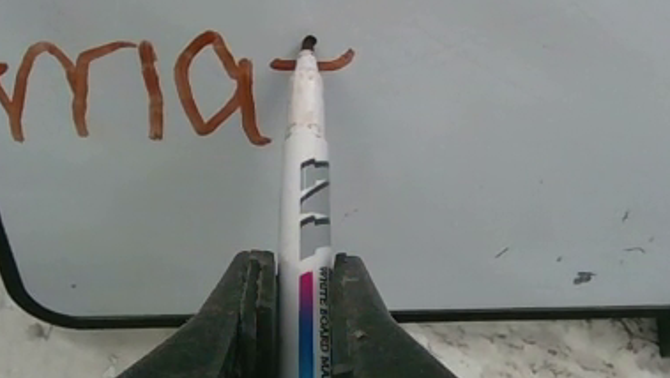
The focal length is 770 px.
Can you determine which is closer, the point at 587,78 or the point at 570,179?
the point at 587,78

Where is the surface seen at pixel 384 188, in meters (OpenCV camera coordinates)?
(0.014, 0.000, 0.217)

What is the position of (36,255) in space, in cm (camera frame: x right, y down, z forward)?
(-9.1, 2.0, 23.2)

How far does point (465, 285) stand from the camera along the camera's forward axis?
244 mm

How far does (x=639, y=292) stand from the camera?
0.248 m

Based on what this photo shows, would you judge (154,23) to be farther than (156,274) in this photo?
No

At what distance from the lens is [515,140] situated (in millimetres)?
208

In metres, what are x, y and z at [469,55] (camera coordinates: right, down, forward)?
(0.034, -0.033, 0.191)

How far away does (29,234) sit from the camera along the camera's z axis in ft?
0.743

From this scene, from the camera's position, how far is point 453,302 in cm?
24.9

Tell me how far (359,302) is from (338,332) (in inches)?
0.51

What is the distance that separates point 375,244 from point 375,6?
0.078 metres

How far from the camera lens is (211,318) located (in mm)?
105

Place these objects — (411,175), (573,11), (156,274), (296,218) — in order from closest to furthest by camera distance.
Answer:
(296,218), (573,11), (411,175), (156,274)

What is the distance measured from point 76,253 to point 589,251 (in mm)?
157

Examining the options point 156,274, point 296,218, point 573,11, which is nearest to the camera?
point 296,218

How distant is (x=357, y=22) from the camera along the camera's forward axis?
18.4cm

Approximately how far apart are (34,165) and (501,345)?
171 millimetres

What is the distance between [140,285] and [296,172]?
0.106m

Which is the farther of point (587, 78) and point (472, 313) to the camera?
point (472, 313)

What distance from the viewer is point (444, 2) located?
181 mm

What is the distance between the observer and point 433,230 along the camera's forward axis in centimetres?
22.8

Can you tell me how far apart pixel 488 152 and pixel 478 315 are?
68 millimetres
